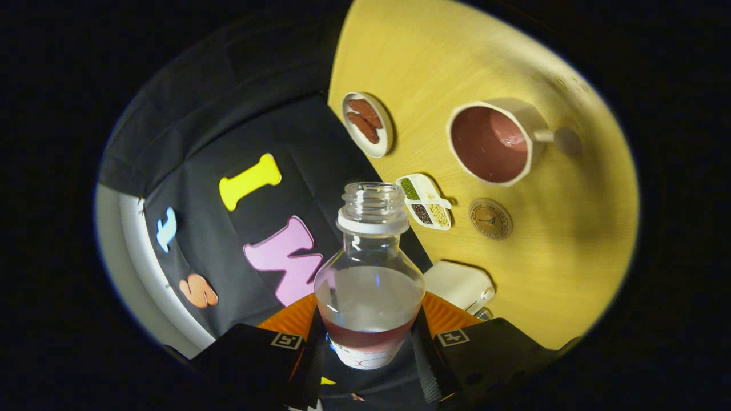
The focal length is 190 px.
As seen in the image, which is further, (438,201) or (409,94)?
(438,201)

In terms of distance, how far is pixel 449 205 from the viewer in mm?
390

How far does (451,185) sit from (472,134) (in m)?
0.219

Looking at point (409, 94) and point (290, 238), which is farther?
point (290, 238)

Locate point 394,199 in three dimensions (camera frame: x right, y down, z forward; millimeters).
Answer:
(12, -8, 90)

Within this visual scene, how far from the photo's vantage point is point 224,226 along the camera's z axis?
0.610m

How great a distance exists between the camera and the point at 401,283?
9.3cm

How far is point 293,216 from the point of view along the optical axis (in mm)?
662

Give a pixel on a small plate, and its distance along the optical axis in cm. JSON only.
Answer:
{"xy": [367, 124], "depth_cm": 43.5}

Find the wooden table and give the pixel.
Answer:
(571,257)

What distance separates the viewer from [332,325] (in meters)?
0.093

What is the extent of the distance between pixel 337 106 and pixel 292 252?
642mm

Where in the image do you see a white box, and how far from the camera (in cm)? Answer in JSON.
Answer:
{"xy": [460, 284], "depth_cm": 35.8}

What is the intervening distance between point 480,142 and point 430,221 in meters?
0.354

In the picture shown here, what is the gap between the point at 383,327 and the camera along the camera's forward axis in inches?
3.36

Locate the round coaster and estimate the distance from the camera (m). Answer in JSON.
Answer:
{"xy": [490, 218], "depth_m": 0.302}

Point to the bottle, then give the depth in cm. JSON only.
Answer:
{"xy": [369, 274], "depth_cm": 9.3}

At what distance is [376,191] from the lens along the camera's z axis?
0.089m

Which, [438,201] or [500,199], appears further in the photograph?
[438,201]

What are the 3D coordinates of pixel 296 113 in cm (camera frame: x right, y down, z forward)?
(-35.0, -54.7, 72.9)

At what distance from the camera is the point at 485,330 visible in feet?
0.207

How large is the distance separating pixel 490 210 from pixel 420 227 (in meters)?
0.348

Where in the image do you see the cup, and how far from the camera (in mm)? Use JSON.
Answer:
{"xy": [494, 141], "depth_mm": 164}
